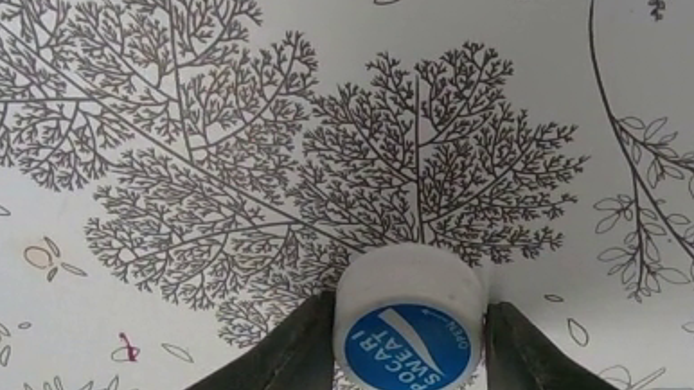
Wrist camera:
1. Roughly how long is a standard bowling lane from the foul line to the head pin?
About 18 metres (60 feet)
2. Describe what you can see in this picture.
A white bottle cap with a blue Pocari Sweat label sits between two dark gripper fingers, above a pale surface printed with branching plant drawings.
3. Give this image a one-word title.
Grasp
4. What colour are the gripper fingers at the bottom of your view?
They are black.
5. Robot, how far are your fingertips from the cap at pixel (405, 329)?
It's 0.014 m.
